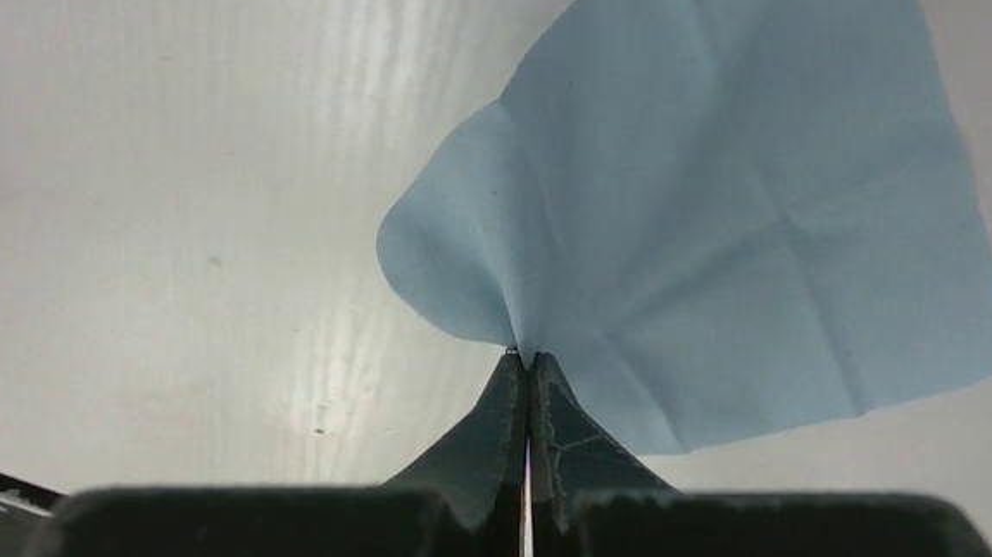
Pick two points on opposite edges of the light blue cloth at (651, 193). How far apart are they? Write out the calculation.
Real size ~ 13.9 cm
Edge pixels: (386, 274), (947, 105)
Size in the image = sqrt((947 - 386)**2 + (274 - 105)**2) = 586 px
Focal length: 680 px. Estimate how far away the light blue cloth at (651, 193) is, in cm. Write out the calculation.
Depth = focal length * real size / size in the image = 680 * 13.9 / 586 = 16.1 cm
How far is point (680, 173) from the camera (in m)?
0.157
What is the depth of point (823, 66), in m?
0.139
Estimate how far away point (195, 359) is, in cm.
22.2
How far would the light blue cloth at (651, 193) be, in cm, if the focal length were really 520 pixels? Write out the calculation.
Depth = focal length * real size / size in the image = 520 * 13.9 / 586 = 12.3 cm
